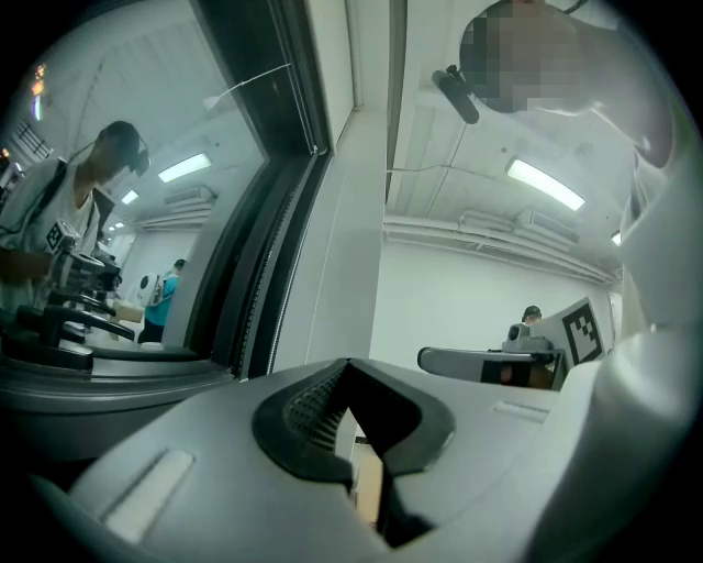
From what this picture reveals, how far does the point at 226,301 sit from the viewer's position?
0.335 meters

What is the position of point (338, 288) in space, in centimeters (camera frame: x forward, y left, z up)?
(41.9, 2.6, -2.4)

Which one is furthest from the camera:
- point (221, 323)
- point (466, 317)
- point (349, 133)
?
point (466, 317)

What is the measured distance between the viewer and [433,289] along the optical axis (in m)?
1.914

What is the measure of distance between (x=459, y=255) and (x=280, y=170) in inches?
91.07

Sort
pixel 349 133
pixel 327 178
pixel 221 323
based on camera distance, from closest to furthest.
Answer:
1. pixel 221 323
2. pixel 327 178
3. pixel 349 133

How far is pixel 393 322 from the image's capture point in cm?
184.4

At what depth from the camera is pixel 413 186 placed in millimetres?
1635

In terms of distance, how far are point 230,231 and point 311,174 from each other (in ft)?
1.093

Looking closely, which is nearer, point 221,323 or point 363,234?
point 221,323

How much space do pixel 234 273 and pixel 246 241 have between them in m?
0.091

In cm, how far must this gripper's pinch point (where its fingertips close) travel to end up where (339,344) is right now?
28.2

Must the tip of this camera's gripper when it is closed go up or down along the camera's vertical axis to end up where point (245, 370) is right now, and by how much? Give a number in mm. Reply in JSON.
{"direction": "down", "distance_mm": 144}

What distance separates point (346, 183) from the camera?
1.788ft

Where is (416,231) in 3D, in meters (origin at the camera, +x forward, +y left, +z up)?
(1.806, -0.785, 0.556)

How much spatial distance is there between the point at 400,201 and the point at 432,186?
1.398ft

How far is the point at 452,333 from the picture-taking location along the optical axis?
1.737 metres

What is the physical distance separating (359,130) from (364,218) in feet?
2.038

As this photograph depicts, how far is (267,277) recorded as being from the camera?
1.208ft

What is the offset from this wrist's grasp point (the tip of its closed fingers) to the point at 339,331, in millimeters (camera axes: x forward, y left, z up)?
(273, 30, -71)

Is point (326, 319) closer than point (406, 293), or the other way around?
point (326, 319)

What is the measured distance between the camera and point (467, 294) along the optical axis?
6.067 ft

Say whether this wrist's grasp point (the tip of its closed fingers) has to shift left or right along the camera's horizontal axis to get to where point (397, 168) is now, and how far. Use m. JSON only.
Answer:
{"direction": "right", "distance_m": 0.427}

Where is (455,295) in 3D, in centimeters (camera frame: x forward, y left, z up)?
(186.4, -132.8, -20.1)

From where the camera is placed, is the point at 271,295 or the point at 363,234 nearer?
the point at 271,295

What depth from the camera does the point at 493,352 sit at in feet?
0.354

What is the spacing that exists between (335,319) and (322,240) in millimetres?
230
